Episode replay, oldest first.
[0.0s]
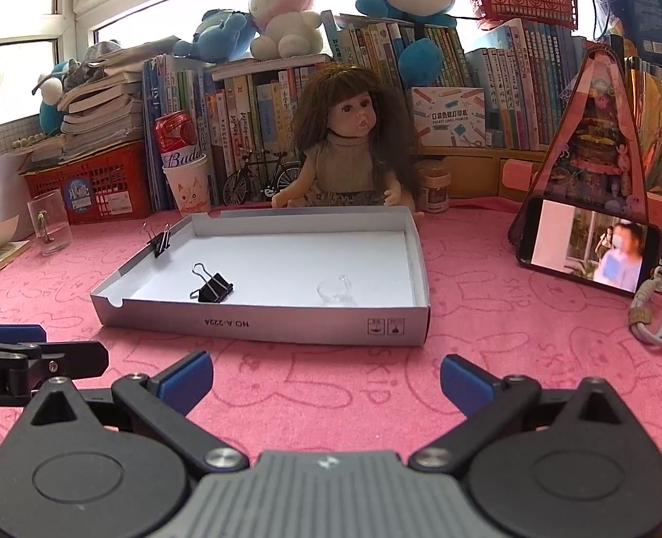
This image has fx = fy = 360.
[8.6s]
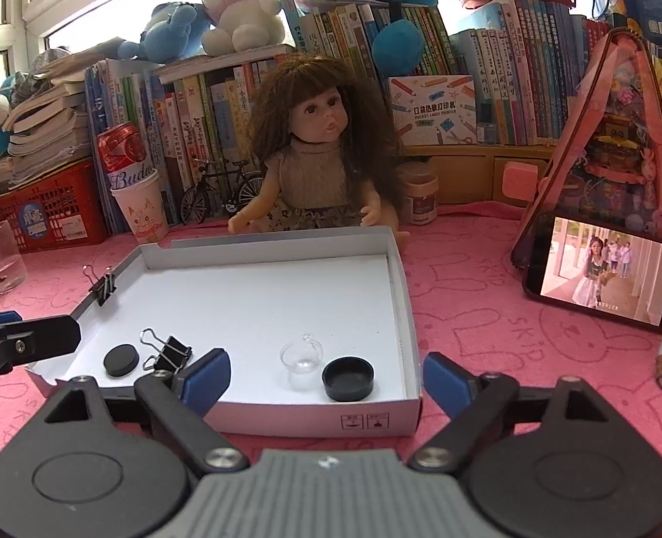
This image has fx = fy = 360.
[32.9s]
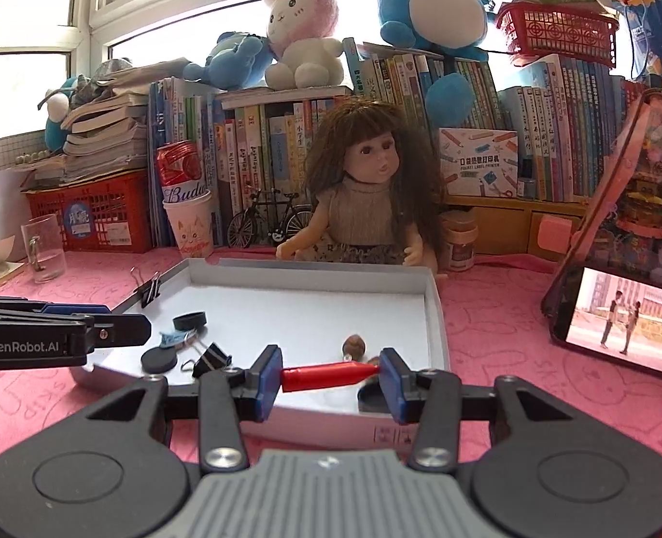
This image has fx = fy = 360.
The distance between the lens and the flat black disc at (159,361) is 28 cm.
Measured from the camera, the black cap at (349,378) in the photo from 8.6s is 23 cm away.
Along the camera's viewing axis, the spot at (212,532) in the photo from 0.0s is 4 cm out.
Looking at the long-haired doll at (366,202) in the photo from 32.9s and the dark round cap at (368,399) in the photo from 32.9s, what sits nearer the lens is the dark round cap.
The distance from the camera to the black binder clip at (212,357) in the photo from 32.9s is 27 cm.
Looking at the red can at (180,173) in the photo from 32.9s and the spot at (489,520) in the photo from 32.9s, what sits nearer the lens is the spot at (489,520) in the photo from 32.9s.
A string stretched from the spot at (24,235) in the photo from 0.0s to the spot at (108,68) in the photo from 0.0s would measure 43 cm.
